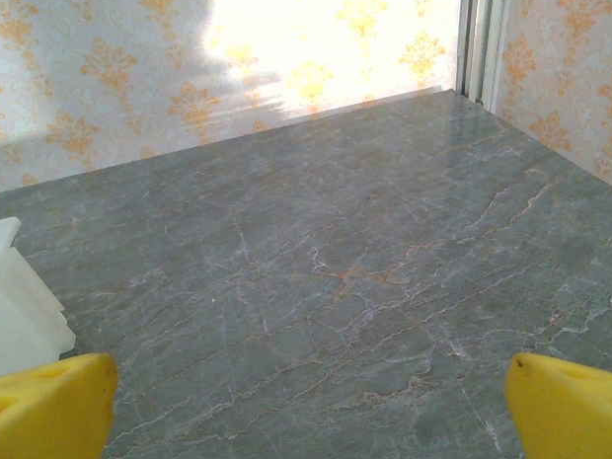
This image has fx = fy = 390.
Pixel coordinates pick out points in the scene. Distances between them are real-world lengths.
distance pixel (57, 101) to pixel (201, 281) ... 31.3 cm
point-to-point distance pixel (573, 57)–pixel (38, 13) ... 50.9 cm
closer: pixel (38, 13) or pixel (606, 194) ... Pixel (606, 194)
true distance pixel (556, 155) to pixel (606, 194) ... 6.3 cm
pixel (573, 57) depth estimate ... 34.3 cm
depth order pixel (132, 308) vs pixel (57, 101) - farther ... Pixel (57, 101)
camera-nearest of pixel (201, 281) and pixel (556, 155) ... Pixel (201, 281)
